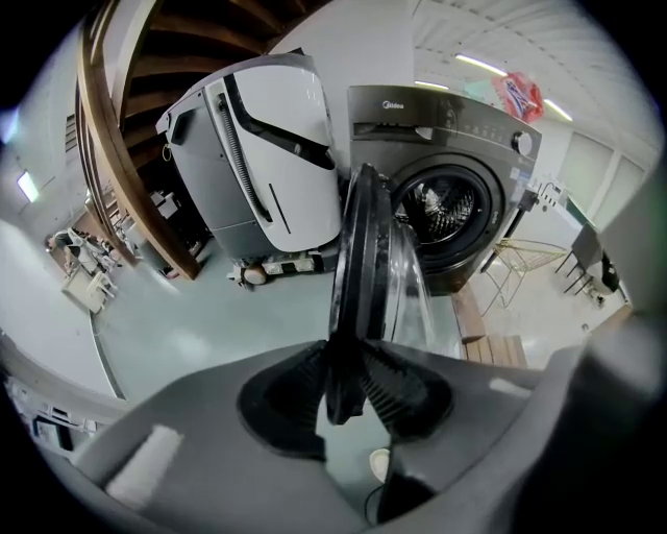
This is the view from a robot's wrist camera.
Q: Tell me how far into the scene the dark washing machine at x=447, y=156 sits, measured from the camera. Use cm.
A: The camera is 30.6cm from the dark washing machine at x=447, y=156.
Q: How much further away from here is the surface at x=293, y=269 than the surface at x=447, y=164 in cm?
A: About 61.1cm further away.
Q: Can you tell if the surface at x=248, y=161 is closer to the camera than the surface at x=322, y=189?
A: Yes
